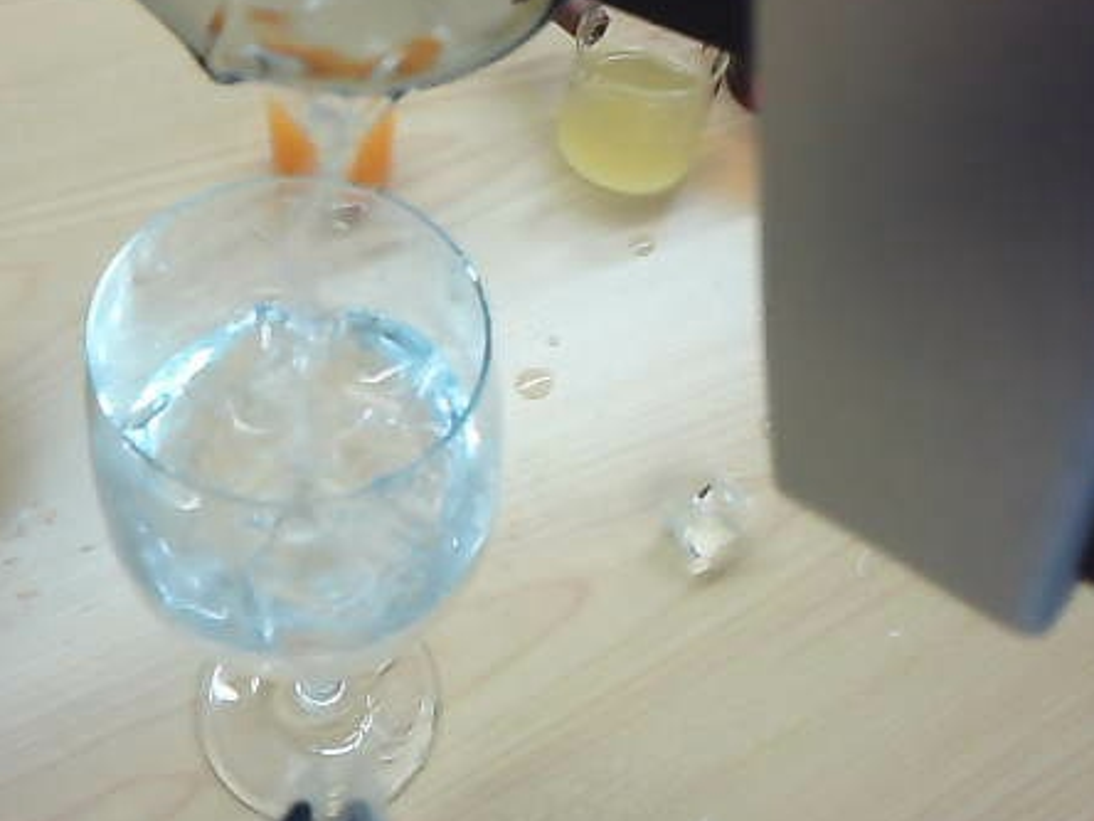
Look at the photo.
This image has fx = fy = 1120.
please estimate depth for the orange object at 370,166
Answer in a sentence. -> As far as I can tell, the orange object at 370,166 is 44.8 cm from the camera.
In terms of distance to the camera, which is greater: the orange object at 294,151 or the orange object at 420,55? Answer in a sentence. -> When the orange object at 294,151 and the orange object at 420,55 are compared by camera distance, the farther is the orange object at 294,151.
